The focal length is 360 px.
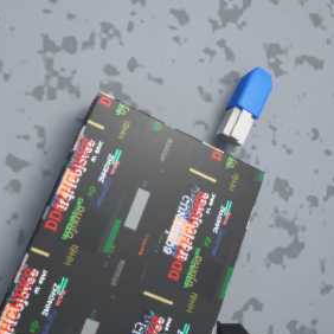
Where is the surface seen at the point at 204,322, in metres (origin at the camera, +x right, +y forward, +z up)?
(0.014, 0.147, -0.062)

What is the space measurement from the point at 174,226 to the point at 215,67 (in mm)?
87

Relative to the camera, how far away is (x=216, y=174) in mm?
155

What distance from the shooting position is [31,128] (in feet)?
0.489

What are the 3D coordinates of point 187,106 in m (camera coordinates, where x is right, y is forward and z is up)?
(0.010, 0.178, 0.030)

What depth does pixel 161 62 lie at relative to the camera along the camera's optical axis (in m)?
0.174

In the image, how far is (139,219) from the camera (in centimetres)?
14.1

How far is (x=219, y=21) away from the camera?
18.8 centimetres

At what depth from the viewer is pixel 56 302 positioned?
0.127m

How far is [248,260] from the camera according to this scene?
0.182m

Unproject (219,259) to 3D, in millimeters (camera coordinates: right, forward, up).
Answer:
(21, 152, -38)

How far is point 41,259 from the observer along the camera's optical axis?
12.6 centimetres

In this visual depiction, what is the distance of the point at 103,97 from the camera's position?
0.459 ft
